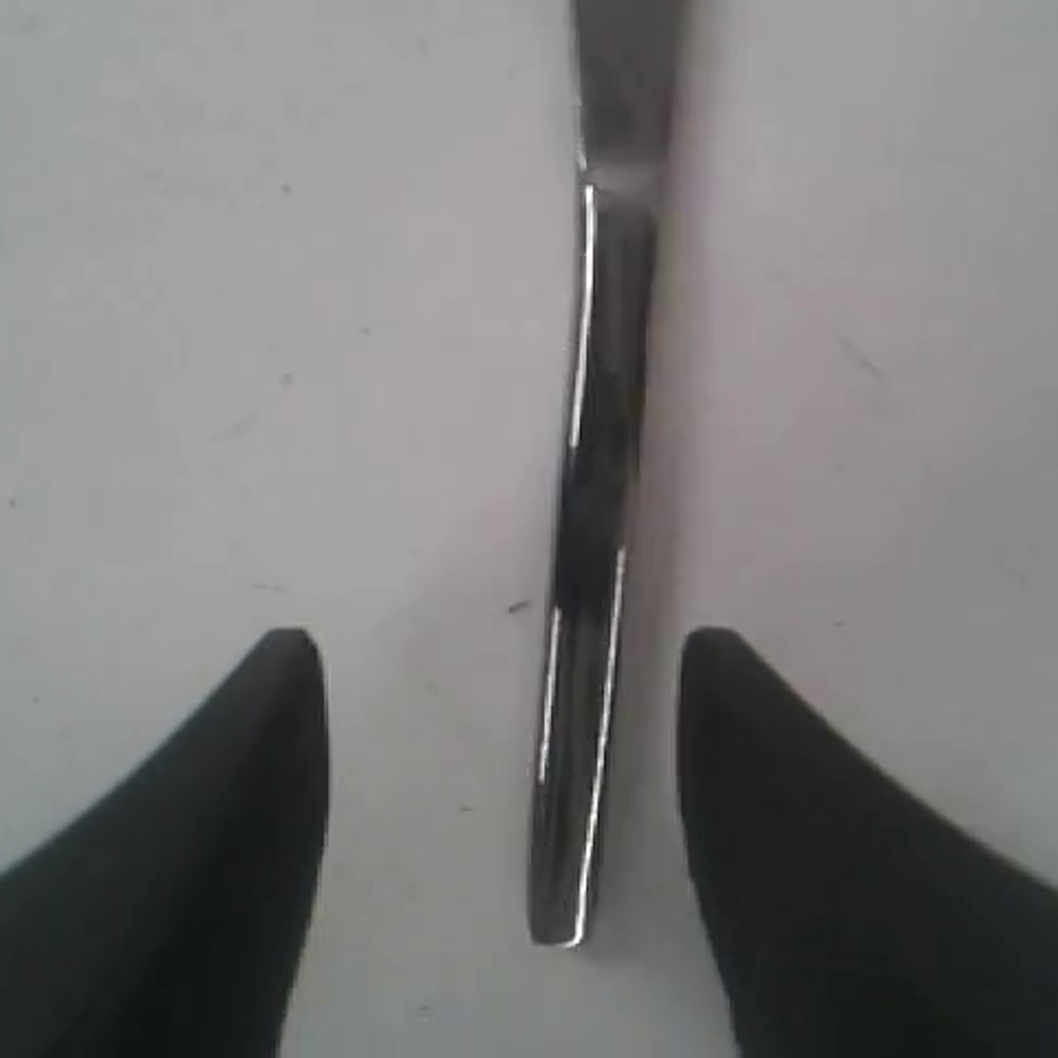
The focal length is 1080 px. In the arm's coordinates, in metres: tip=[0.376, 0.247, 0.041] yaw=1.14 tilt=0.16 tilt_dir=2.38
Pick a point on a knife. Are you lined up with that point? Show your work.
Knife: pixel (624, 38)
Where the gripper would land: (486, 645)
Gap right in the image ≈ 0.018 m
Gap up in the image ≈ 0.084 m
Image right, in the arm's axes = (cos(yaw), sin(yaw)) = (cos(1.14), sin(1.14)) = (0.418, 0.909)
Image up, in the arm's axes = (-sin(yaw), cos(yaw)) = (-0.909, 0.418)
Move = gap right × image right + gap up × image up = 0.018 × (0.418, 0.909) + 0.084 × (-0.909, 0.418) = (-0.069, 0.051) m
Goal = tip + move = (0.376, 0.247) + (-0.069, 0.051) = (0.307, 0.298) m
Distance to move = √((-0.069)² + 0.051²) = 0.086 m
Lined up (within 0.02 m)? 0.086 ≥ 0.02, so no
